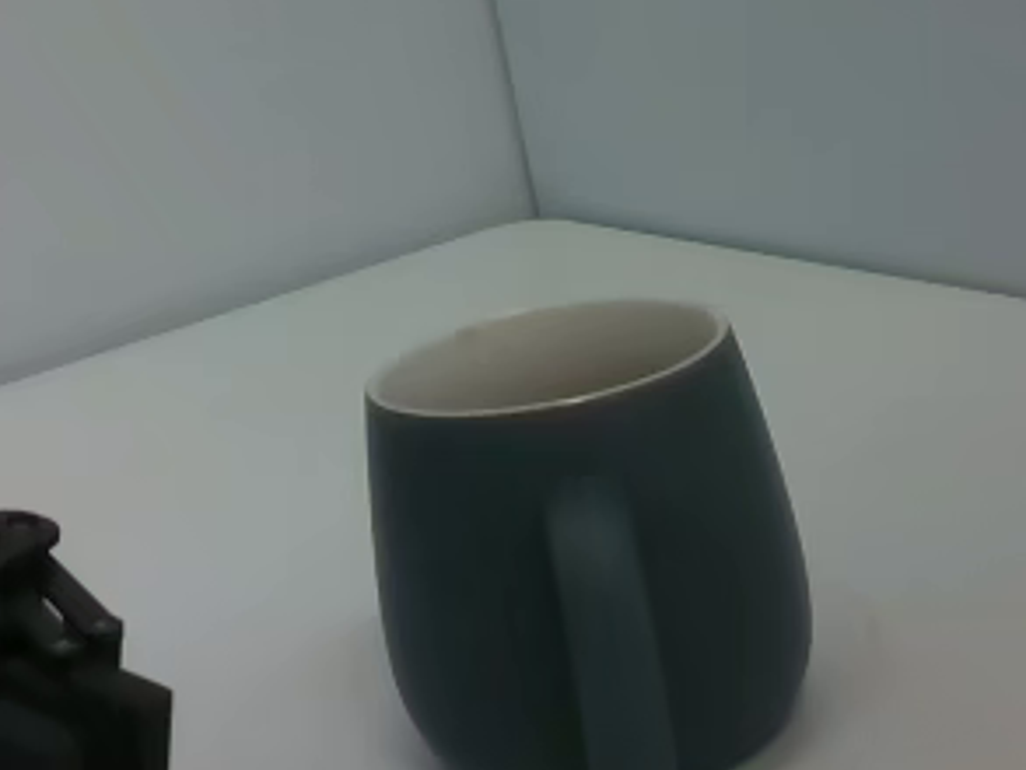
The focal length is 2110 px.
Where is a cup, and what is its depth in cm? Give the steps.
Location: (590, 565)
Opposite edges: (378, 596), (793, 527)
Apparent span = sqrt((793 - 378)^2 + (596 - 527)^2) = 421 px
True span: about 8.9 cm
Depth = focal length * true span / apparent span = 2110 * 8.9 / 421 = 44.6 cm
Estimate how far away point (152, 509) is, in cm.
66.6
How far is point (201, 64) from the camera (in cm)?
89.7
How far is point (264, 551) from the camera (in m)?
0.61
